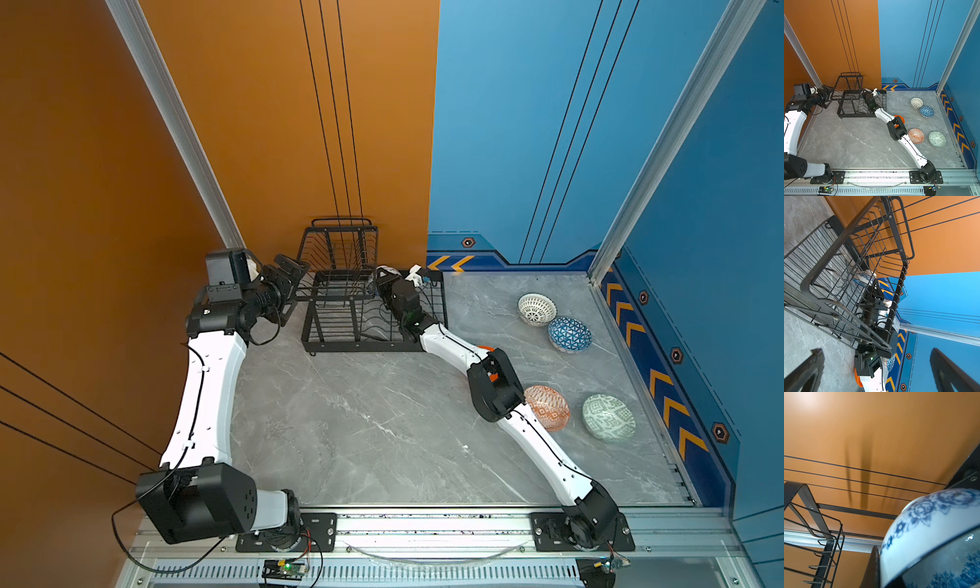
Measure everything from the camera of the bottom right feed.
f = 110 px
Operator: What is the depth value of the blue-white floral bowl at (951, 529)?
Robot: Approximately 5.2 cm.
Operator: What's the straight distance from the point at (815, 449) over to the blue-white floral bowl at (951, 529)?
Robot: Roughly 23.9 cm.
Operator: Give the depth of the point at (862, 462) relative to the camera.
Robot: The camera is 22.3 cm from the point at (862, 462).
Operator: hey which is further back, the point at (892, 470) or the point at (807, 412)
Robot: The point at (892, 470) is further.
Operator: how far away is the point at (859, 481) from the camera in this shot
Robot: Approximately 26.1 cm.
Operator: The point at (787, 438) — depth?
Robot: 19.8 cm from the camera.
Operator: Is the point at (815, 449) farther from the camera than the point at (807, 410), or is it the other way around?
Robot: The farther one is the point at (815, 449).
